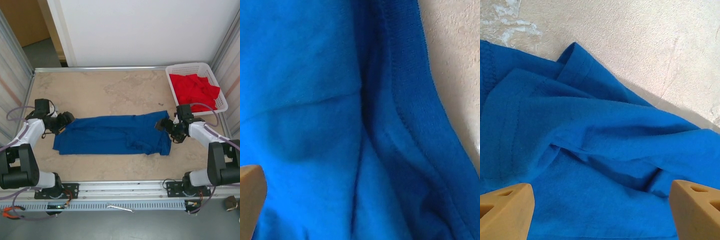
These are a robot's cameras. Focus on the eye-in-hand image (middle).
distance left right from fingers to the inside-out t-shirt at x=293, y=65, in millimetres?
Left: 38 millimetres
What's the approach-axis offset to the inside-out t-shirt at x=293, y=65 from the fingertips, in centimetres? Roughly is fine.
2 centimetres
